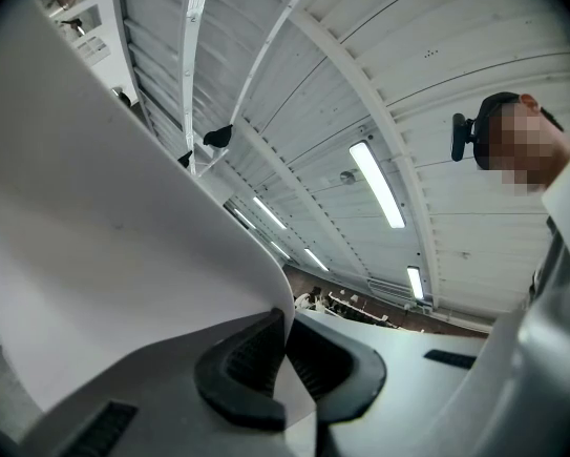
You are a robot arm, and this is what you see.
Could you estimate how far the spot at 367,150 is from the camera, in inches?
Around 50.4in

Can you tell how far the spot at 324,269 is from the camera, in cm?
Around 420.0cm

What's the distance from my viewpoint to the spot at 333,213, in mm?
Around 2873mm

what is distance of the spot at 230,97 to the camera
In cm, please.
Around 86.6cm

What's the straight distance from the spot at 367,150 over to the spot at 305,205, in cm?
Around 167.2cm

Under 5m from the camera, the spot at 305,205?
Yes

